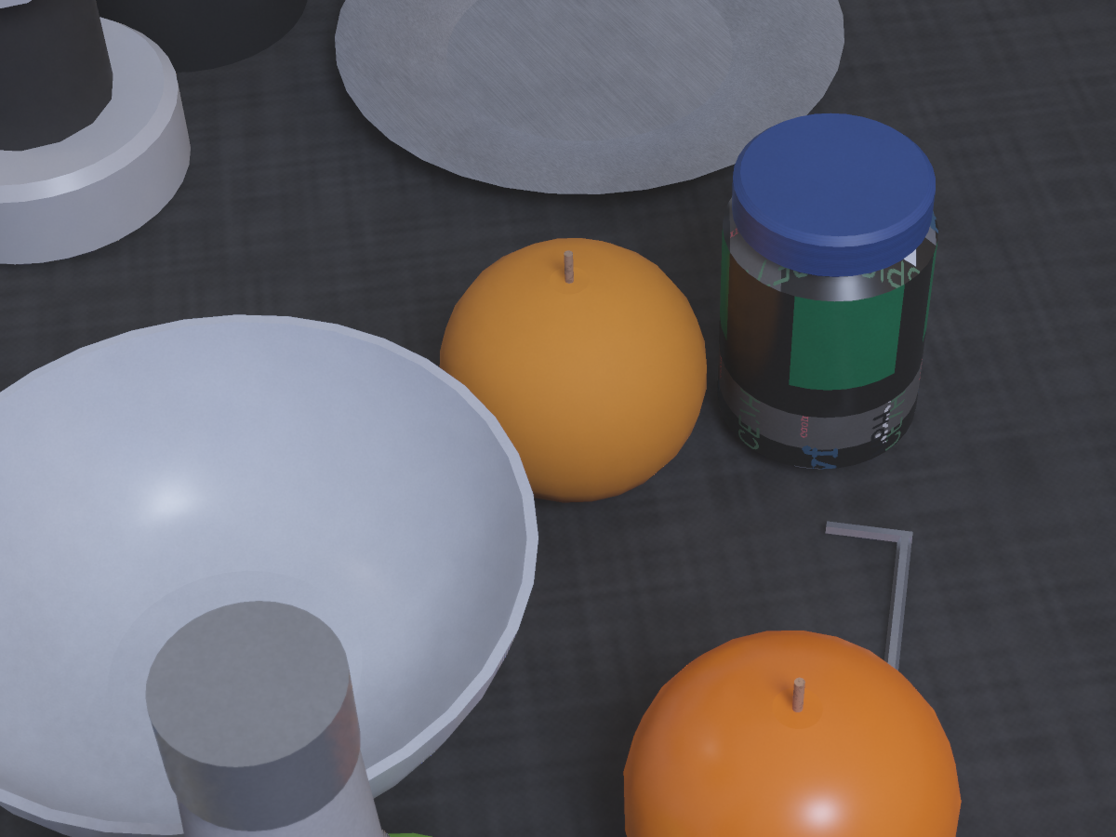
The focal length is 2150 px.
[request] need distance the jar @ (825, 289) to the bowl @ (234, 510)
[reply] About 18.4 cm.
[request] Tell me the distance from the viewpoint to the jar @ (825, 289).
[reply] About 59.0 cm.
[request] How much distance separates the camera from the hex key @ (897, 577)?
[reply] About 61.5 cm.
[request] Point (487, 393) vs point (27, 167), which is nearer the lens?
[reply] Point (487, 393).
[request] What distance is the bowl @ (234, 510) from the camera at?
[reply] About 63.1 cm.
